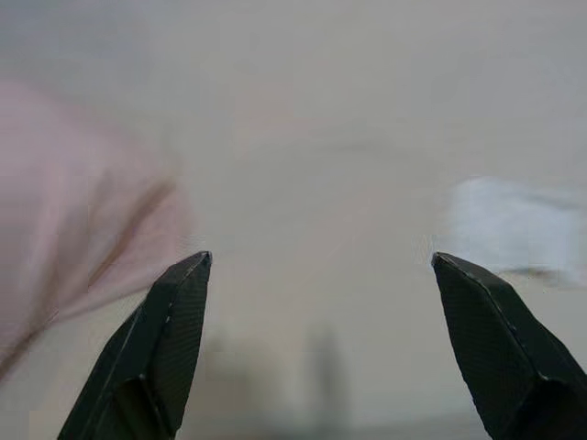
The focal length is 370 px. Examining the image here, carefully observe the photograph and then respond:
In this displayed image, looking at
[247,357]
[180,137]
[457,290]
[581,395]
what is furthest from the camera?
[180,137]

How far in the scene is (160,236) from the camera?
12.57 inches

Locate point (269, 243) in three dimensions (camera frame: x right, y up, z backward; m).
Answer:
(-0.019, -0.023, -0.303)

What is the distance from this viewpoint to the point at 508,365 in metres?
0.073

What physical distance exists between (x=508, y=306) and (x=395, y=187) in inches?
9.99

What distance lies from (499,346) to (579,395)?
0.015 metres

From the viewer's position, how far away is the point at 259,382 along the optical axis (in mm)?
245

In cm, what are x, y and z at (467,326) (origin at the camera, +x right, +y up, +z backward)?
(4.3, -2.7, -9.0)

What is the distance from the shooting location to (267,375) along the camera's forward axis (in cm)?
24.7

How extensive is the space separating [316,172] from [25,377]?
0.276 meters

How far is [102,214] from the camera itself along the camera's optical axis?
334mm

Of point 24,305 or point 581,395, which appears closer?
point 581,395

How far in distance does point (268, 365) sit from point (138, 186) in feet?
0.684

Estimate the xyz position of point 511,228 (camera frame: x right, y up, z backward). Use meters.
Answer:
(0.172, -0.011, -0.290)

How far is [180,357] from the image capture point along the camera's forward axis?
8.1 centimetres

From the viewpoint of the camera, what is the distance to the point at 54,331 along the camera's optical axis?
0.281 meters

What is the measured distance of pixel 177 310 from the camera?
0.269ft

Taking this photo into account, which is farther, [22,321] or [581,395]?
[22,321]

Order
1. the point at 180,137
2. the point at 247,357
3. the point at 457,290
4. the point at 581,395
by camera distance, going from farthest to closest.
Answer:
the point at 180,137, the point at 247,357, the point at 457,290, the point at 581,395

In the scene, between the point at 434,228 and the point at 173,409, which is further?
the point at 434,228

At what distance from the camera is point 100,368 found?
0.223ft

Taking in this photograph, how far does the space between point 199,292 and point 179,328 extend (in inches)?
0.69
